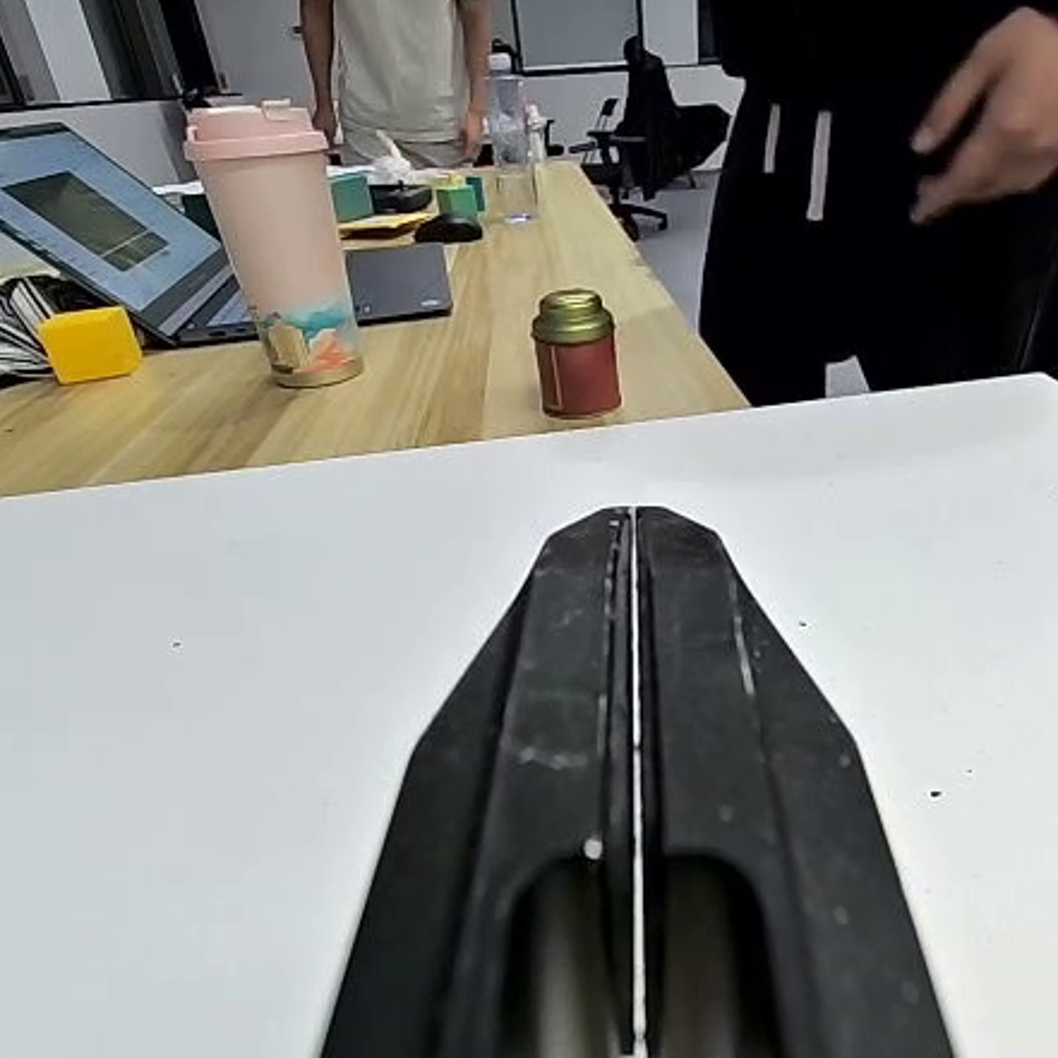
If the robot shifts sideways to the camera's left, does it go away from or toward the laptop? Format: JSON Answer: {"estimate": "toward"}
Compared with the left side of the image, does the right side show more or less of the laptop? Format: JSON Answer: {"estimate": "less"}
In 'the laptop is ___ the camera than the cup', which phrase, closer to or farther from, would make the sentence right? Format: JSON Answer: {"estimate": "farther from"}
